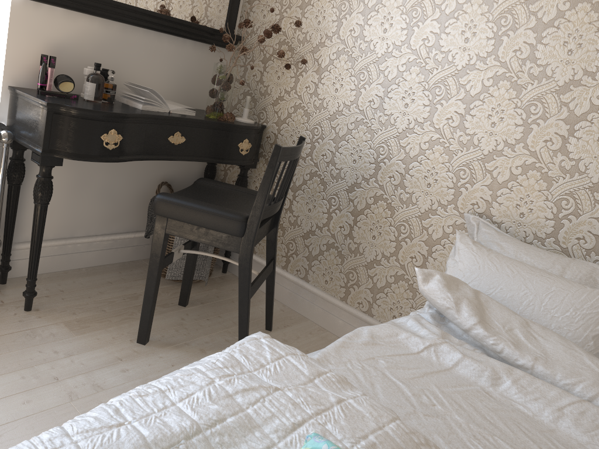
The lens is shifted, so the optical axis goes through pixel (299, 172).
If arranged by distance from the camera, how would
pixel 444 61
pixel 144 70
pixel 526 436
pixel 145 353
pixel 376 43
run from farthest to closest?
pixel 144 70, pixel 376 43, pixel 444 61, pixel 145 353, pixel 526 436

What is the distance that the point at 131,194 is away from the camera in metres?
2.57

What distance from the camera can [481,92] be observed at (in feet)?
6.32

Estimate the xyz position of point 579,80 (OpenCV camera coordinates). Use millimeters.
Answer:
(930, -306, 1715)

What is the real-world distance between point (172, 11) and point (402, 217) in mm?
1438

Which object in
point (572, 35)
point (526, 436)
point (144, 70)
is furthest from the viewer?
point (144, 70)

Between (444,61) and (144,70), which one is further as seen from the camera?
(144,70)

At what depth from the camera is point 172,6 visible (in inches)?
96.5

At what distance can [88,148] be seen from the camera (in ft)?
6.20

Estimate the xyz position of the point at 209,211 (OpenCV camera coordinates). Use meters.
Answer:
(-0.31, 0.14, 1.79)

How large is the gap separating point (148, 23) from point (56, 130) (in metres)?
0.75

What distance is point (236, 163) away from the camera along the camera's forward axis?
2450 mm

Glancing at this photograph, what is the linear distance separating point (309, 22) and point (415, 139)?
0.81 metres

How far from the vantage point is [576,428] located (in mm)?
1078

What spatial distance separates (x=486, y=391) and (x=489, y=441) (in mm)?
191

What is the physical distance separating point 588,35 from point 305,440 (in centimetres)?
158

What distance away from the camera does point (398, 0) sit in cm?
216

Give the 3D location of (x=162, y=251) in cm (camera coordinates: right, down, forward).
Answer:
(-50, 29, 187)

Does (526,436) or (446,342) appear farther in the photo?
(446,342)

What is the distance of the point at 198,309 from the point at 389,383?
135 cm

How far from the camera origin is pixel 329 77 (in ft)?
7.83

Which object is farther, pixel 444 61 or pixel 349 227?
pixel 349 227

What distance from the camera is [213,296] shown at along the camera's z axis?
8.09 feet
